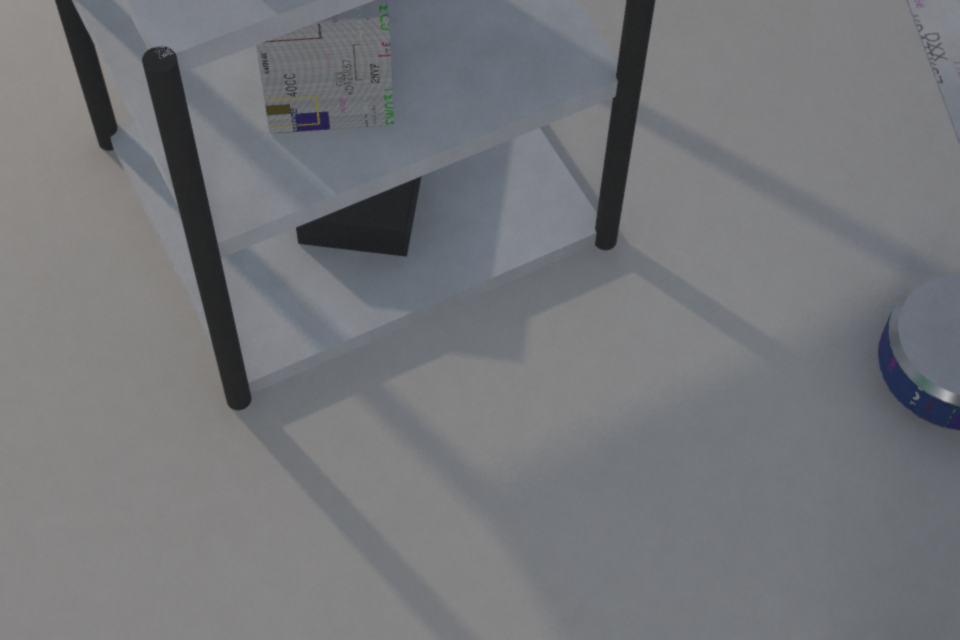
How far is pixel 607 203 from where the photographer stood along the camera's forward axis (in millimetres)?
911

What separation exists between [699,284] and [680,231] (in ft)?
0.123

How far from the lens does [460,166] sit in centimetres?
96.4

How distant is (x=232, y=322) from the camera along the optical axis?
0.821m

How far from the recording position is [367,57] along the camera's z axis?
0.760m

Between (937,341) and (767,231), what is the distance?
12.7cm

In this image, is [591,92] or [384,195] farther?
[384,195]

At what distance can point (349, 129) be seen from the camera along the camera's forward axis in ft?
2.641

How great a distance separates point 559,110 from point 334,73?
0.394 ft

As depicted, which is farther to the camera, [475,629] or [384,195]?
[384,195]

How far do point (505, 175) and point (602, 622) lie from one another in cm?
27.4

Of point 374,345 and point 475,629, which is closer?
point 475,629

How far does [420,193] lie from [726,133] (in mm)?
193

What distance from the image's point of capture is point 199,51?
657mm

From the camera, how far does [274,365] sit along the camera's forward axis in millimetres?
893

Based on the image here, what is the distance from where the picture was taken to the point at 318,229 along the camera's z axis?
3.010 ft

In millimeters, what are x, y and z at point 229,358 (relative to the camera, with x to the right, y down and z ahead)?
(-129, 20, 844)

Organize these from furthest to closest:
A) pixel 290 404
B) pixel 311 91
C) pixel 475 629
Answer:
pixel 290 404, pixel 475 629, pixel 311 91

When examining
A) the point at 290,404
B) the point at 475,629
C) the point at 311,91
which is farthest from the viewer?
the point at 290,404

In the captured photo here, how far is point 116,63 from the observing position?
2.702ft

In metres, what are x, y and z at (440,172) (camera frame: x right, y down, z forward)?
(-0.023, -0.086, 0.961)

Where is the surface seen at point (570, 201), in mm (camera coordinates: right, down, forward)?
(53, -69, 952)

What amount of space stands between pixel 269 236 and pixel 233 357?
3.47 inches
